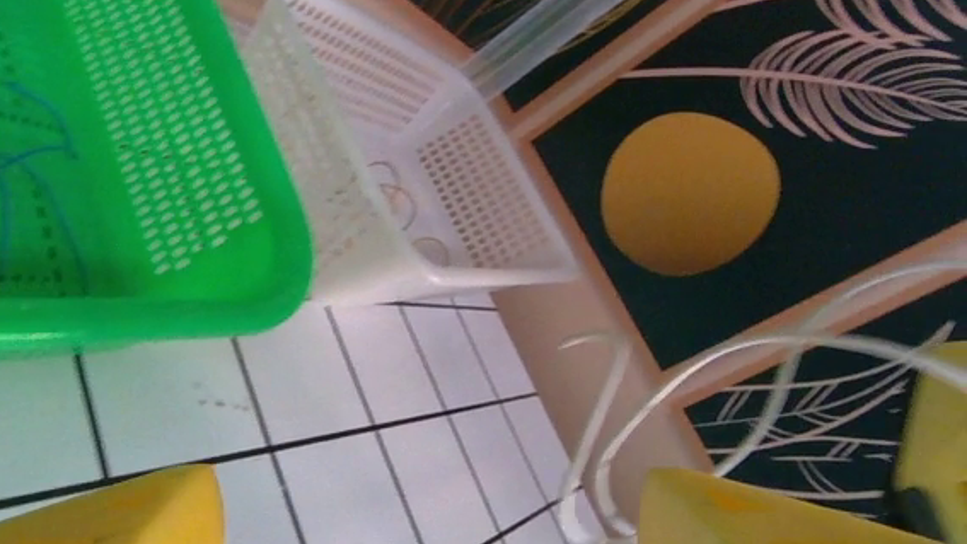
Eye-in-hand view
gap fingertips the green basket at (86,190) - 32.7 cm
